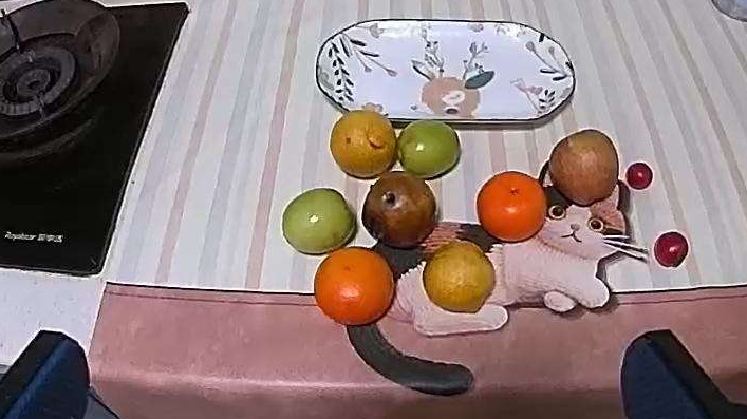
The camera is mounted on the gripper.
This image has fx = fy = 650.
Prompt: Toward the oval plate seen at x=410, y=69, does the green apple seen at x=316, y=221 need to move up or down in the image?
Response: up

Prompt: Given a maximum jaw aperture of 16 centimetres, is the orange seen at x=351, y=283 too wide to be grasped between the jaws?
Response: no

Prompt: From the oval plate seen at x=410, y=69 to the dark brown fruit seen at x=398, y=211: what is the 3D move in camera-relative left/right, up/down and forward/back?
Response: left 2.6 centimetres / down 14.1 centimetres / back 17.8 centimetres

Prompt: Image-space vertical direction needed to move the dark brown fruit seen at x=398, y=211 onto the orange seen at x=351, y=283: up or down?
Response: down

